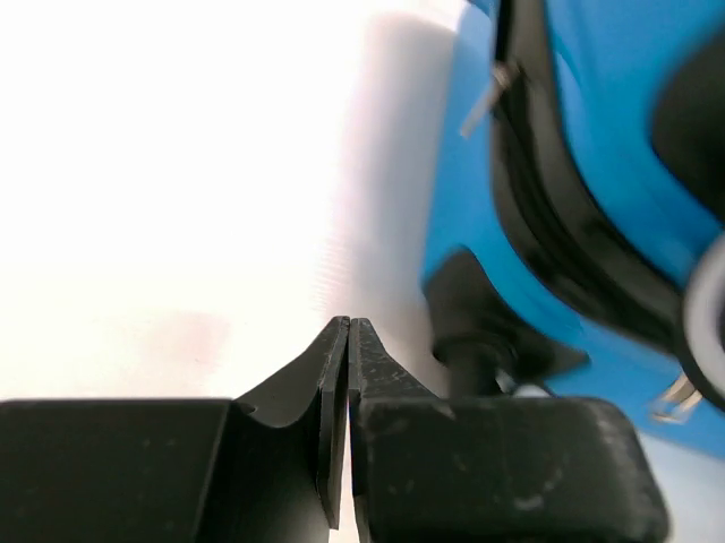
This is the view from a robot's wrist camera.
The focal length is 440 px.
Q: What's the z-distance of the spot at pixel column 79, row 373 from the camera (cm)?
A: 18.4cm
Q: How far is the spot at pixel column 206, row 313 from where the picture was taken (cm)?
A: 21.8cm
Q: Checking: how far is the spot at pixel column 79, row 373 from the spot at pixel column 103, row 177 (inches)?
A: 4.2in
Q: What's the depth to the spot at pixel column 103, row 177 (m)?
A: 0.231m
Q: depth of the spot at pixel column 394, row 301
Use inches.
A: 10.5in
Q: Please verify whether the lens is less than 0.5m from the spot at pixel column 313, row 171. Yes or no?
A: yes
